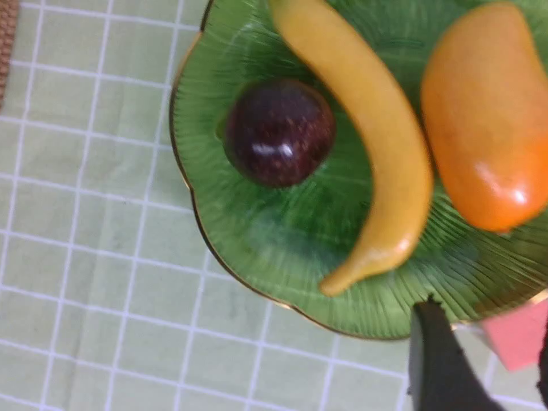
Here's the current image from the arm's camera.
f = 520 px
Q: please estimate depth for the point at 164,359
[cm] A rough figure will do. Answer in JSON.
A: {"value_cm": 36}
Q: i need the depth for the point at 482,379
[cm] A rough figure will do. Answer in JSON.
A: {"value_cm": 32}
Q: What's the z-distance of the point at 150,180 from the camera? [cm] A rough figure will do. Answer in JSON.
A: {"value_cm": 35}
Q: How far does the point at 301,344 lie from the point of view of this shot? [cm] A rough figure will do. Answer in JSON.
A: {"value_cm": 34}
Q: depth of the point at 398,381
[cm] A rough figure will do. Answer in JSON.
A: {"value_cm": 33}
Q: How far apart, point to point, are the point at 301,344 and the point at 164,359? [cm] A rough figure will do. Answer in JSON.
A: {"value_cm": 10}
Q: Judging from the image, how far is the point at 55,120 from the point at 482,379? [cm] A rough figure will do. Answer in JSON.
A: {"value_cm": 33}
